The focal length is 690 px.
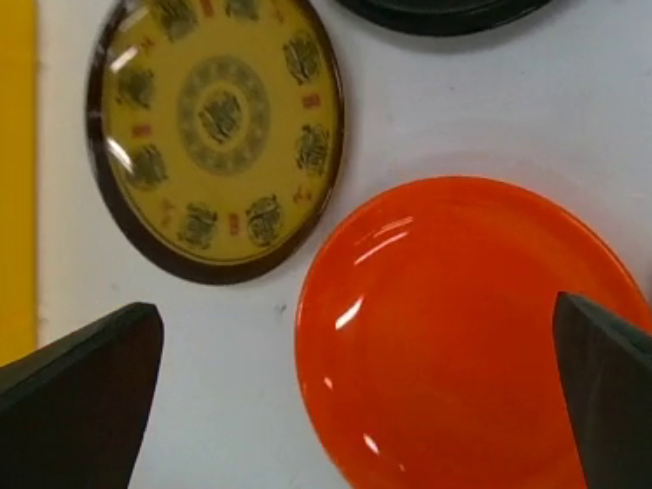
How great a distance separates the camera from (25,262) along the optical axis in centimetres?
40.3

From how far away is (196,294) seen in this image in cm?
35.2

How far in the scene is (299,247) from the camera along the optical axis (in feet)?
1.01

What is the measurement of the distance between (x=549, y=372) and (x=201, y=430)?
18.8 centimetres

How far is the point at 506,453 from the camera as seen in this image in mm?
270

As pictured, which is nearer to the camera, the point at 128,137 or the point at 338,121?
the point at 338,121

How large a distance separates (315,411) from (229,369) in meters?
0.06

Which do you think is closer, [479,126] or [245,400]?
[479,126]

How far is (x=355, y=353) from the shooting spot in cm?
30.0

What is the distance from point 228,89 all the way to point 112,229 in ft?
0.36

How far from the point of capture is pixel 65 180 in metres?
0.39

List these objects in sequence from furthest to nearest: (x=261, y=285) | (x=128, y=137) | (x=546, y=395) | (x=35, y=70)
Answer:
(x=35, y=70), (x=128, y=137), (x=261, y=285), (x=546, y=395)

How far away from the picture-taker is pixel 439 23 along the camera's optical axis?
25.0 cm

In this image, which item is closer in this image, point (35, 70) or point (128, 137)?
point (128, 137)

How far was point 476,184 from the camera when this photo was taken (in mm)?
252

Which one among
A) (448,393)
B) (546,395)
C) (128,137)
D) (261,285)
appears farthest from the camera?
(128,137)

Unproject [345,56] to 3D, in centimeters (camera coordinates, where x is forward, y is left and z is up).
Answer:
(29.0, -0.8, 7.9)

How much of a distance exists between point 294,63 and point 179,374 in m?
0.17

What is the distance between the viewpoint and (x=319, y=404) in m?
0.30

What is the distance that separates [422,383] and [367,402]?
2.8cm

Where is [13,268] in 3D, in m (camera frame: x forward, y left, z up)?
(0.396, 0.172, -0.013)

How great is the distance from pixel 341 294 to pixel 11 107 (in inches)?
8.40

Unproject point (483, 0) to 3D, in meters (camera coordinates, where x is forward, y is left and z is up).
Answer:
(0.241, -0.056, 0.087)
